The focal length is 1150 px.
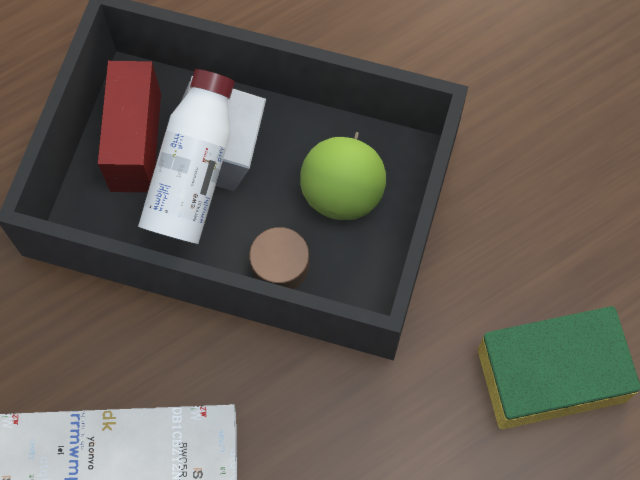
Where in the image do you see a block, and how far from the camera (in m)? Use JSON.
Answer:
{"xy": [129, 126], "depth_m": 0.876}

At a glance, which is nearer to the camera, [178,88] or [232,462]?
[232,462]

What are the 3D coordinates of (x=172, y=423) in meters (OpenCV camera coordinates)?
(-0.107, 0.133, 0.835)

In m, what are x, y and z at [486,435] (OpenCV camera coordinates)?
(0.122, 0.144, 0.848)

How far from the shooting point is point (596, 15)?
97.5cm

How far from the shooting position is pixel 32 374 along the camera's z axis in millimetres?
866

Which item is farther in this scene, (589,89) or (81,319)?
(589,89)

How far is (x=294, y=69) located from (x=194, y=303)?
198mm

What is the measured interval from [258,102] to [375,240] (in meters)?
0.140

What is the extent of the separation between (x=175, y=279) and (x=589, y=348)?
0.993ft

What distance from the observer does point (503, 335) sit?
83.3 cm

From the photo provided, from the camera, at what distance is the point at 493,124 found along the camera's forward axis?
939mm

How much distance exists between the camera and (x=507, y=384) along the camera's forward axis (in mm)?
820

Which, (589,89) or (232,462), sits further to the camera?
(589,89)

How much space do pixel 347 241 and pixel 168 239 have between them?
140mm

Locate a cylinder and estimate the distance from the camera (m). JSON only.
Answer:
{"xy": [280, 257], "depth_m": 0.869}

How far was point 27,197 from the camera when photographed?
85.1 centimetres

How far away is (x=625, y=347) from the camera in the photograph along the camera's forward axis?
2.722 feet

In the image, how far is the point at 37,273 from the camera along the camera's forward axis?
0.894m
